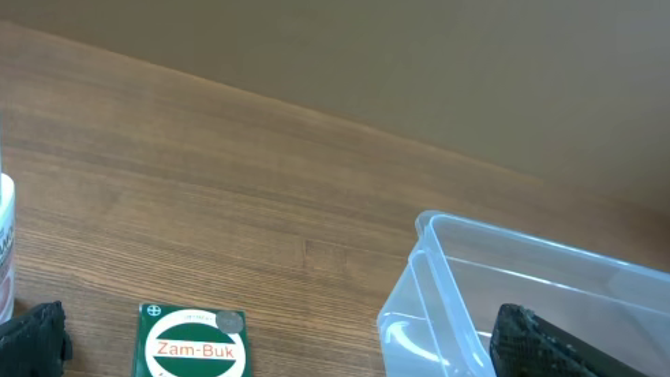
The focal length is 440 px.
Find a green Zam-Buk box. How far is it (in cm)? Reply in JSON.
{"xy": [191, 361], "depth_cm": 23.8}
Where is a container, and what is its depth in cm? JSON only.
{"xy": [631, 309], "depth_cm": 34.4}
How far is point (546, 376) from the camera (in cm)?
7.6
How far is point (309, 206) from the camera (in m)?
0.44
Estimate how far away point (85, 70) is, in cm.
52.2
